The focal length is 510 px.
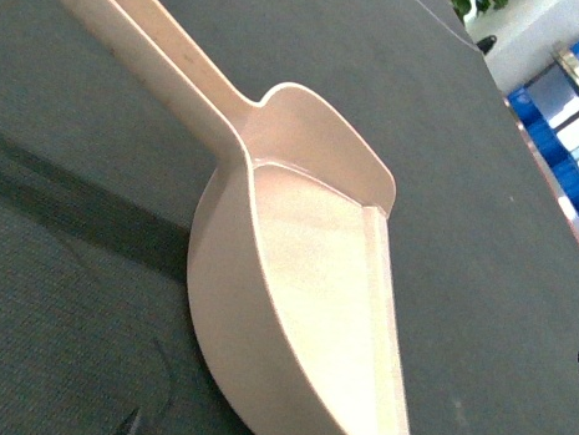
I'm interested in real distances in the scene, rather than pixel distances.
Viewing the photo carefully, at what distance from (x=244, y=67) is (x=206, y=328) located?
0.231m

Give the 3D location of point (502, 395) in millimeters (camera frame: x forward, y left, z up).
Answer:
(412, -171, -143)

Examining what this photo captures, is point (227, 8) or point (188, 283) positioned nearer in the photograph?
point (188, 283)

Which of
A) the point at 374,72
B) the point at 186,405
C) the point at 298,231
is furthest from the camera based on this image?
the point at 374,72

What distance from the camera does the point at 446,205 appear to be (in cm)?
53.9

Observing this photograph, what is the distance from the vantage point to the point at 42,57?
0.836 ft

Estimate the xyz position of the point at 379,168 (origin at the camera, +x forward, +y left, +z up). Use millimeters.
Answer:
(354, -62, 34)

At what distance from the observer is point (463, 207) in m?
0.575

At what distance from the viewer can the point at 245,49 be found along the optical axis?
1.346 feet

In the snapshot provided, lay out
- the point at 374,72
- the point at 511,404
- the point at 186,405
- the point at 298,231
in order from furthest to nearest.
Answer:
the point at 374,72
the point at 511,404
the point at 298,231
the point at 186,405

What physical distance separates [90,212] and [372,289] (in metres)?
0.191

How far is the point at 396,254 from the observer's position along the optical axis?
15.79 inches

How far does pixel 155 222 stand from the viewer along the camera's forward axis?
248 millimetres

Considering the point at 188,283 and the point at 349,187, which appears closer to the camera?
the point at 188,283

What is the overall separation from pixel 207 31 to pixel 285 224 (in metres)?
0.183

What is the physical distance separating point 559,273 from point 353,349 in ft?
1.787

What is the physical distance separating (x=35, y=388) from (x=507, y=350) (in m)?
0.413

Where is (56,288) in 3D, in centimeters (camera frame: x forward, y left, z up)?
(19.4, 9.1, -2.8)

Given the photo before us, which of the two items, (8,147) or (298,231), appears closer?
(8,147)

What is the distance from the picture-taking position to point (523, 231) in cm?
69.6

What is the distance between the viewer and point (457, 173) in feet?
2.031

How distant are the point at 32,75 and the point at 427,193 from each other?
0.387 meters

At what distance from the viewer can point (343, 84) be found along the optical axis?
20.29 inches
